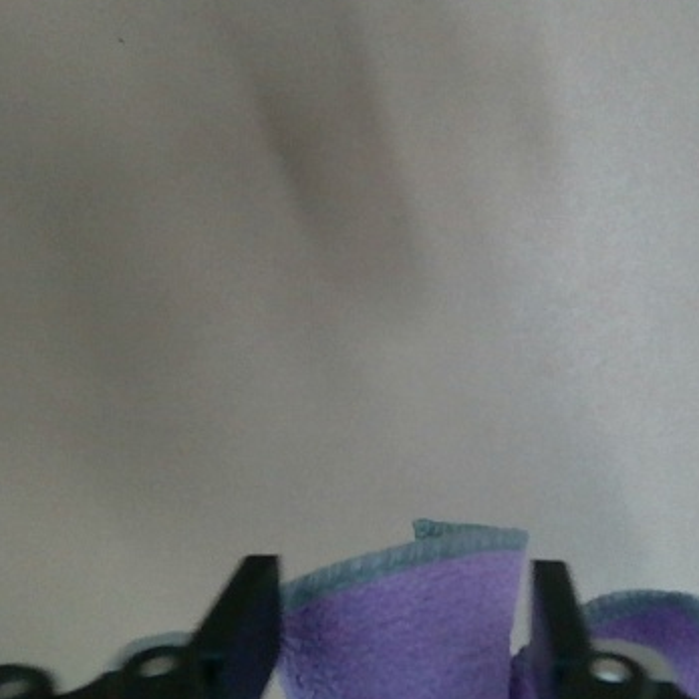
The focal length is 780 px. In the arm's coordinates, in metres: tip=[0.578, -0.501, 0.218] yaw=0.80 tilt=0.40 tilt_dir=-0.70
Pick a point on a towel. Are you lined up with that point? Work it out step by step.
Towel: at (407, 687)
Where the gripper would land: (404, 628)
Error right in the image ≈ 0.002 m
Error up in the image ≈ 0.011 m (measured in the arm's xy plane; from this camera angle, the point appears below the landing spot)
Image right, in the arm's axes = (cos(yaw), sin(yaw)) = (cos(0.80), sin(0.80)) = (0.697, 0.717)
Image up, in the arm's axes = (-sin(yaw), cos(yaw)) = (-0.717, 0.697)
Move = error right × image right + error up × image up = 0.002 × (0.697, 0.717) + 0.011 × (-0.717, 0.697) = (-0.006, 0.009) m
New position = tip + move = (0.578, -0.501) + (-0.006, 0.009) = (0.572, -0.492) m
Length of the move = √((-0.006)² + 0.009²) = 0.011 m
Lined up (within 0.02 m)? 0.011 < 0.02, so yes
